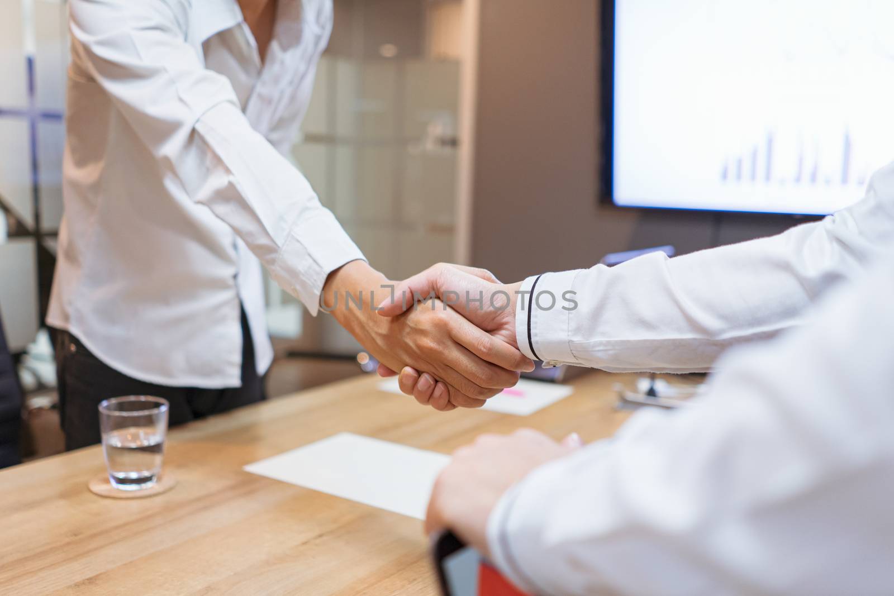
Measured side to side, is the glass of water at (133,439) larger than 0.1m? Write 1 for yes and 0 for no. Answer: 0
Length of the glass of water at (133,439), in m? Answer: about 0.11m
Actual length of the shirt cuff at (313,256), please. [m] Answer: about 0.11m
How far is the shirt cuff at (313,256) to the round wooden coaster at (118,493), in m? Answer: about 0.37m
